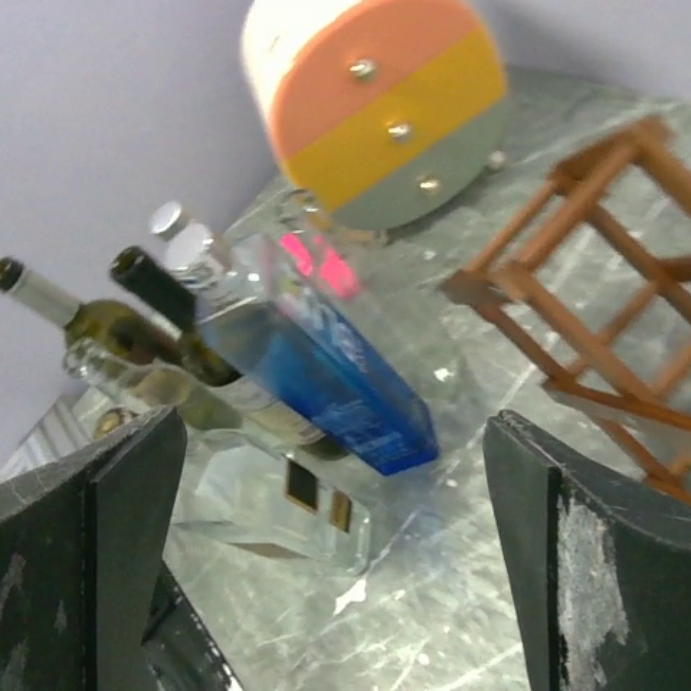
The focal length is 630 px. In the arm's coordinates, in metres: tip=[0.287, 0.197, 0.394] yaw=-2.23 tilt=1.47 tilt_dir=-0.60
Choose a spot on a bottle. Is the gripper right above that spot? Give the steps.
Bottle: pixel (137, 272)
Going straight down, the gripper lands at: (596, 641)
Error right in the picture: about -0.208 m
Error up in the picture: about 0.196 m
Picture right, in the arm's axes = (cos(yaw), sin(yaw)) = (cos(-2.23), sin(-2.23)) = (-0.612, -0.790)
Picture up, in the arm's axes = (-sin(yaw), cos(yaw)) = (0.790, -0.612)
Move = error right * picture right + error up * picture up = -0.208 * (-0.612, -0.790) + 0.196 * (0.790, -0.612) = (0.282, 0.044) m
Target = tip + move = (0.287, 0.197) + (0.282, 0.044) = (0.569, 0.241) m
Length of the move = sqrt(0.282^2 + 0.044^2) = 0.285 m
Lined up (within 0.02 m)? 0.285 >= 0.02, so no
